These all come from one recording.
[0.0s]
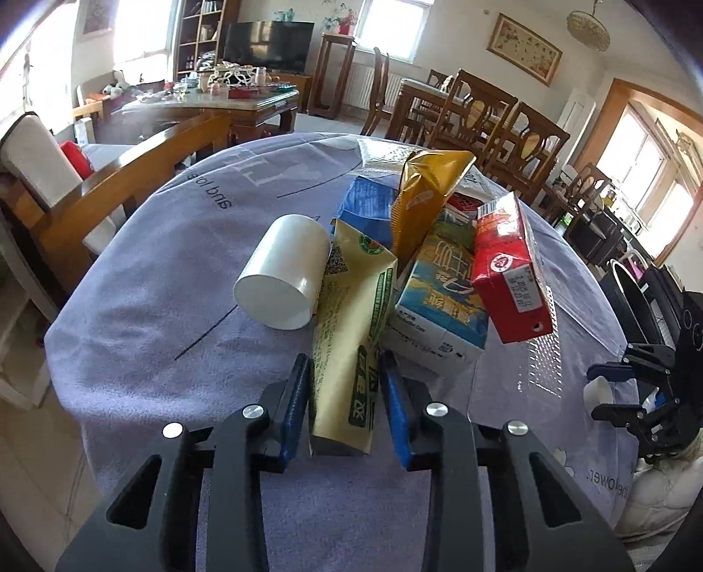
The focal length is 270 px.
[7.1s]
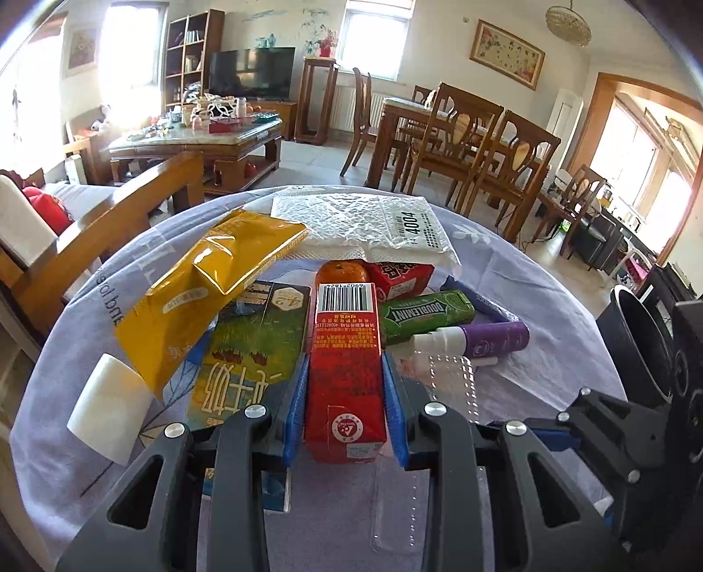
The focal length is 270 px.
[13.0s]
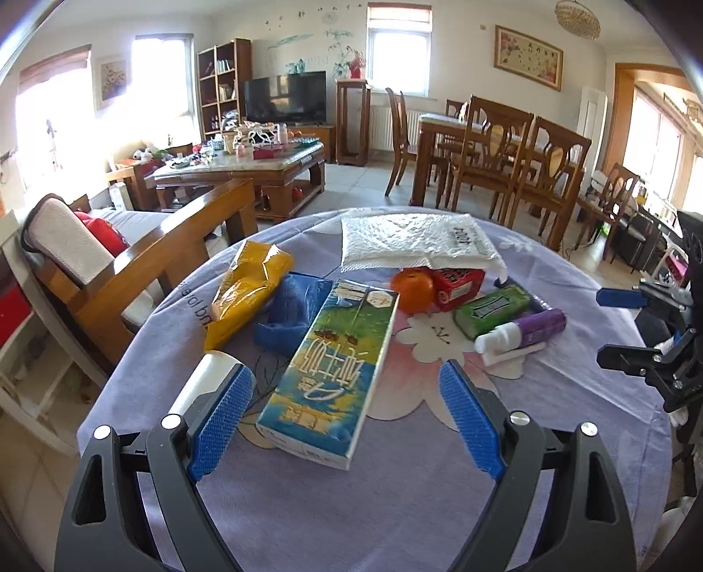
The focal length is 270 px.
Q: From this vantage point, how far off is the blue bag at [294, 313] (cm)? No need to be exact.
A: 20 centimeters
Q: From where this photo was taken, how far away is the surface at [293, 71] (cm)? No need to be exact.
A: 286 centimeters
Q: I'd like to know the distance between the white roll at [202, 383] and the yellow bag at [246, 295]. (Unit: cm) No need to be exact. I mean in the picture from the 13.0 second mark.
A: 8 centimeters
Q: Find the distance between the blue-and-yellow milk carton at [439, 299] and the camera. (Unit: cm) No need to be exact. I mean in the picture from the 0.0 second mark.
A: 12 centimeters
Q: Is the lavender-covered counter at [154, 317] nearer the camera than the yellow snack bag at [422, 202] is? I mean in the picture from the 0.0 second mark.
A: yes
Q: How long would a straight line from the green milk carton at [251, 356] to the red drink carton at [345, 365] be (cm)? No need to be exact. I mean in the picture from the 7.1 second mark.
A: 5 centimeters
